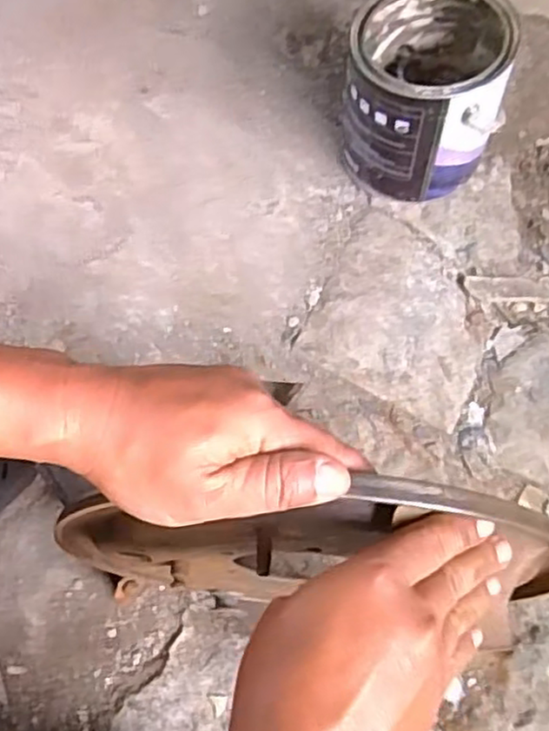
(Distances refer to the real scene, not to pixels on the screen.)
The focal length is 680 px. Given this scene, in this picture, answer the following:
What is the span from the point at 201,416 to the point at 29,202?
0.561 metres

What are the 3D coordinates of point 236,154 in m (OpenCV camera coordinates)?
(-0.044, -0.236, 0.773)

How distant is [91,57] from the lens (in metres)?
0.797

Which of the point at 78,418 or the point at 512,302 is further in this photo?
the point at 512,302

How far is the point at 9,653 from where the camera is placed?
0.569 m

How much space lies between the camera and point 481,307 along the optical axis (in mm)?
728

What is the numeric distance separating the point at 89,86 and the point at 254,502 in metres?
0.668

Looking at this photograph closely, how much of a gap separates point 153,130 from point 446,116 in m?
0.332

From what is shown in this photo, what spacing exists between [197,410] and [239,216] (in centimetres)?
51.2

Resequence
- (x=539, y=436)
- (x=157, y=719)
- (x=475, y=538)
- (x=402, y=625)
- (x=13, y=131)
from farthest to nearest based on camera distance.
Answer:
(x=13, y=131) > (x=539, y=436) > (x=157, y=719) > (x=475, y=538) > (x=402, y=625)

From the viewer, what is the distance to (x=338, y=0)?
0.832 meters

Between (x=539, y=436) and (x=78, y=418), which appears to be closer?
(x=78, y=418)

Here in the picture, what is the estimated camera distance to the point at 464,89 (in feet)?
2.006

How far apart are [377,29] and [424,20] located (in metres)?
0.046

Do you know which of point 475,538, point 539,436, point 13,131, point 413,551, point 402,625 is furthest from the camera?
point 13,131

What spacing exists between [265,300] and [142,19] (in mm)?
388

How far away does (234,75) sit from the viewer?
80.8 centimetres

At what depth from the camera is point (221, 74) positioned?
2.642ft

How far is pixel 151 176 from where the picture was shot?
30.11 inches

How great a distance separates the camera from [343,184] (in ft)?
2.512

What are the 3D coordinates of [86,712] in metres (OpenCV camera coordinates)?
(-0.161, 0.298, 0.558)

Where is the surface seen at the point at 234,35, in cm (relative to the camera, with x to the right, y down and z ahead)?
(-4.9, -38.7, 81.8)
